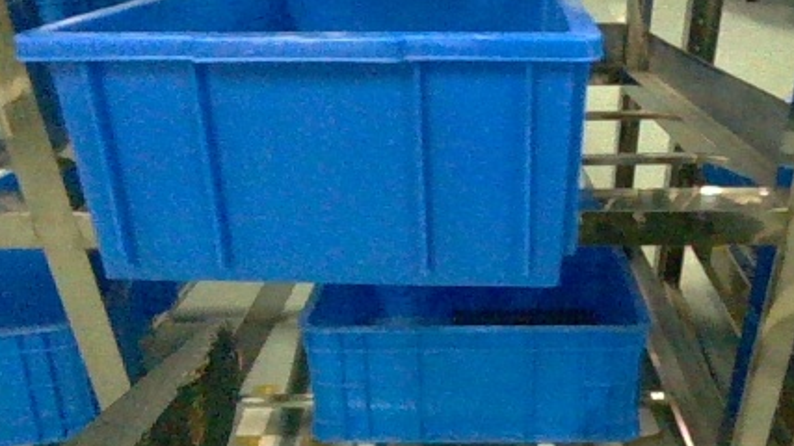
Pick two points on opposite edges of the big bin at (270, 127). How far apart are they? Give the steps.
Real size: about 32.4 cm
Edge pixels: (66, 127), (582, 127)
Size in pixels = 582 - 66 = 516 px
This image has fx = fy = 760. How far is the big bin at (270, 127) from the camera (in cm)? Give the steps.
Depth = focal length * real size / size in pixels = 760 * 32.4 / 516 = 47.7 cm
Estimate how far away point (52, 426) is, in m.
0.928
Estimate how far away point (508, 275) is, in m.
0.499
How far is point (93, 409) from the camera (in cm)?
93.8
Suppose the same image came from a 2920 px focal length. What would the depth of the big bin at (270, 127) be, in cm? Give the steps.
Depth = focal length * real size / size in pixels = 2920 * 32.4 / 516 = 183.3 cm
